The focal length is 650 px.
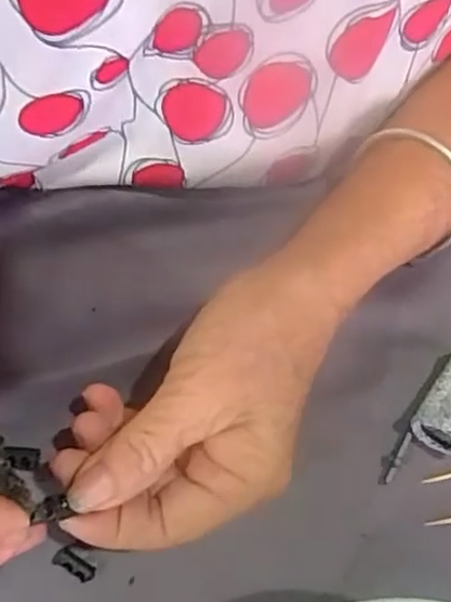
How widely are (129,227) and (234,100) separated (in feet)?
0.26

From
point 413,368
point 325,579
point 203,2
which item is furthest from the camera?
point 413,368

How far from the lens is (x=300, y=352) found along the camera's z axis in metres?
0.23

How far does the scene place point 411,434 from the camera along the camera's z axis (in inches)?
10.80

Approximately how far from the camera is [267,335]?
0.23m

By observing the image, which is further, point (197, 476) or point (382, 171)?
point (382, 171)

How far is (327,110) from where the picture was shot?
0.866 feet

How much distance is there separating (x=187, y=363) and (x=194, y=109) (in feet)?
0.33

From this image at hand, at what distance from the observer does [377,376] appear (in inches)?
11.38

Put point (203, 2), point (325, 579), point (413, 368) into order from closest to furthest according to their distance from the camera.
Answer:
1. point (203, 2)
2. point (325, 579)
3. point (413, 368)

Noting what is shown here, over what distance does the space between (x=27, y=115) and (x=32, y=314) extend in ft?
0.32

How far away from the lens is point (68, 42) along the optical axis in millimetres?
211

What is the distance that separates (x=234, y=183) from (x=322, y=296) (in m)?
0.08

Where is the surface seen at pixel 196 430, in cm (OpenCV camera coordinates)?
(-1.0, 4.5, 22.5)

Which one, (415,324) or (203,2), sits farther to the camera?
(415,324)

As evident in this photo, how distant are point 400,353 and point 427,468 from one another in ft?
0.17

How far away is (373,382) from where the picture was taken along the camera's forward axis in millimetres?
288

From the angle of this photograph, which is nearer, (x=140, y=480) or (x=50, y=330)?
(x=140, y=480)

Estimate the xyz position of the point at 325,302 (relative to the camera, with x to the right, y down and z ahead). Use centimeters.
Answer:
(3.7, 0.1, 23.9)

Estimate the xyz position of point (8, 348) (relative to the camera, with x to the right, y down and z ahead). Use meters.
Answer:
(-0.097, 0.022, 0.298)

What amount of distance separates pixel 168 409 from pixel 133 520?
44mm

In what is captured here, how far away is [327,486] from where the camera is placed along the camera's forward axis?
27.3 centimetres

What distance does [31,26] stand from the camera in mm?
207
